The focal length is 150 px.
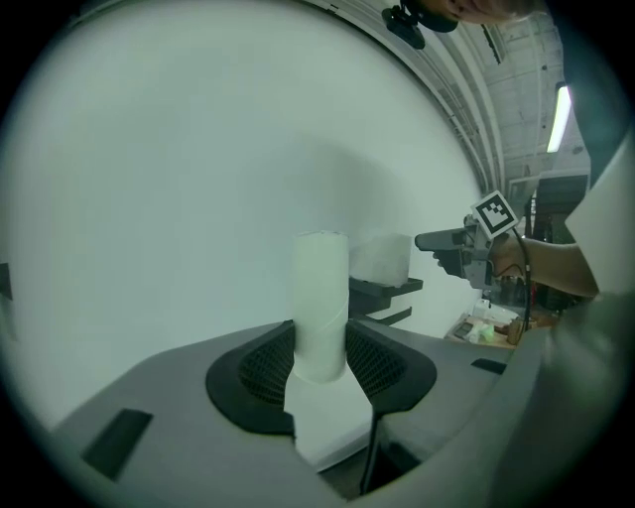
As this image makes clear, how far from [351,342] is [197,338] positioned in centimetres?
26.6

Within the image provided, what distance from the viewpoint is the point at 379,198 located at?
0.374 meters

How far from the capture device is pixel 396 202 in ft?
1.350

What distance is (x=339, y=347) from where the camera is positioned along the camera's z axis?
95mm

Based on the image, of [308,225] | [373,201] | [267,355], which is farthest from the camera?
[373,201]

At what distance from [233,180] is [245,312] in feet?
0.729

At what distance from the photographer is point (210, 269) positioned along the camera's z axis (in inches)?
8.08

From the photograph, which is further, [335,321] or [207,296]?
[207,296]

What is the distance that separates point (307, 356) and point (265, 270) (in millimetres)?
180

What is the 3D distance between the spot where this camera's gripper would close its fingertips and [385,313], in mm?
369

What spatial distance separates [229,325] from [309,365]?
0.657 ft

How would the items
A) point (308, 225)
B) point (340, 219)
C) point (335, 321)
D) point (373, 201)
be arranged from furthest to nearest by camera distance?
1. point (373, 201)
2. point (340, 219)
3. point (308, 225)
4. point (335, 321)

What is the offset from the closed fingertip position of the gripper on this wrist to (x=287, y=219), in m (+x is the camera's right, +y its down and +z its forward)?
(-0.064, -0.112, 0.150)

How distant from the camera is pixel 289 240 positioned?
0.867ft

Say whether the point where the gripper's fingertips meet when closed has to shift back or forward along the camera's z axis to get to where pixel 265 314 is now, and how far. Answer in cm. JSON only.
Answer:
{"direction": "forward", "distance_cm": 13.8}

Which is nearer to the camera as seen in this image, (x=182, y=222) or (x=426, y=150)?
(x=182, y=222)

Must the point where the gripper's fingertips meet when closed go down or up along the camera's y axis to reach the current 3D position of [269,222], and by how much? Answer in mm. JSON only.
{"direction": "up", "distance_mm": 105}

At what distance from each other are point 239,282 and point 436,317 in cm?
88.2

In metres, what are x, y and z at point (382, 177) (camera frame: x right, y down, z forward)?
(0.182, -0.216, 0.381)

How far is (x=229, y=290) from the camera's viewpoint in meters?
0.220

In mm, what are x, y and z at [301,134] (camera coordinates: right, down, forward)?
(-36, -246, 262)

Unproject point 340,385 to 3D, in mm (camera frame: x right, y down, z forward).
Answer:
(65, 384, 347)

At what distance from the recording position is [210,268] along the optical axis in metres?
0.205

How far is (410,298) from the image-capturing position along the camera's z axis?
0.470 meters

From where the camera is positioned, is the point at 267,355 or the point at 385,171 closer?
the point at 267,355

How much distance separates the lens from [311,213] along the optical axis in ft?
0.925

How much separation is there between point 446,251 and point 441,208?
60.1 cm
